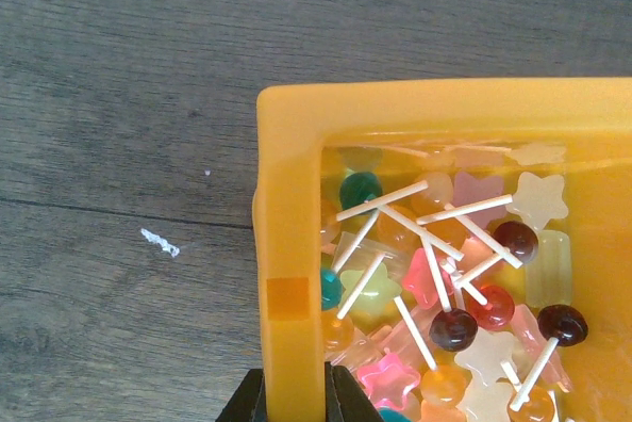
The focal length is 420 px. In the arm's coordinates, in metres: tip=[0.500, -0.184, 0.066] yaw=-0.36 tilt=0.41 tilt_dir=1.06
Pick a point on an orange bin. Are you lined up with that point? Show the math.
Orange bin: pixel (583, 113)
Where the gripper would land: (298, 391)
Gap right in the image ≈ 0.047 m
Gap up in the image ≈ 0.056 m
Image right, in the arm's axes = (cos(yaw), sin(yaw)) = (cos(-0.36), sin(-0.36)) = (0.936, -0.352)
Image up, in the arm's axes = (-sin(yaw), cos(yaw)) = (0.352, 0.936)
Move = gap right × image right + gap up × image up = 0.047 × (0.936, -0.352) + 0.056 × (0.352, 0.936) = (0.064, 0.036) m
New position = tip + move = (0.500, -0.184) + (0.064, 0.036) = (0.564, -0.148) m
Distance to move = √(0.064² + 0.036²) = 0.073 m
Lined up (within 0.02 m)? 0.073 ≥ 0.02, so no
